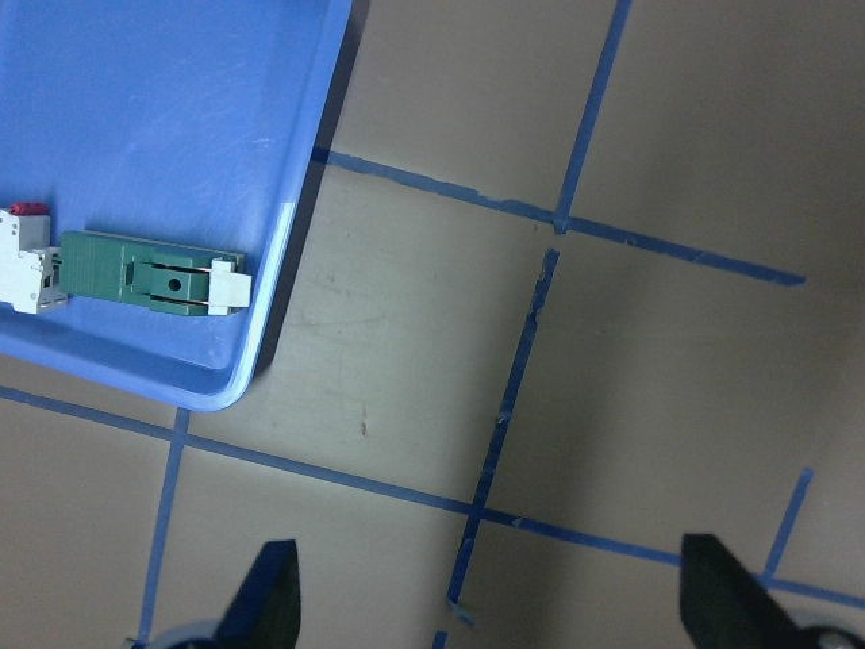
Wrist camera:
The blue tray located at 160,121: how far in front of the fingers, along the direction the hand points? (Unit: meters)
About 0.305 meters.
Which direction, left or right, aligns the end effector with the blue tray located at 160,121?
Confirmed: left.
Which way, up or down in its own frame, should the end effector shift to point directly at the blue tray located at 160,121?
Shift up.
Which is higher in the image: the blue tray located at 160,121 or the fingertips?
The blue tray located at 160,121 is higher in the image.
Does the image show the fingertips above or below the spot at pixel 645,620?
The fingertips appear above the spot at pixel 645,620 in the image.
